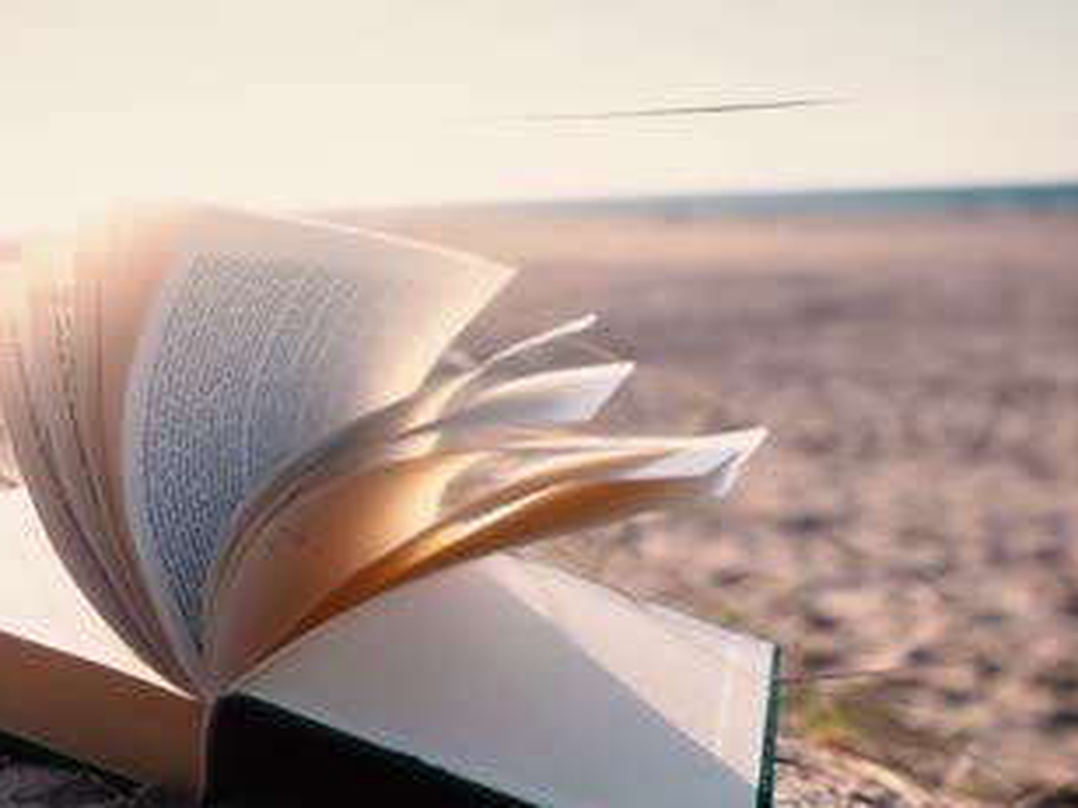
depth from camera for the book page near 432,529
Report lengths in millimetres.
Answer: 519
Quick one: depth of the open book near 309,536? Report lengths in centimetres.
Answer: 52.3
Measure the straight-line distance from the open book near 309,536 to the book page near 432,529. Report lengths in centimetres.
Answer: 3.2
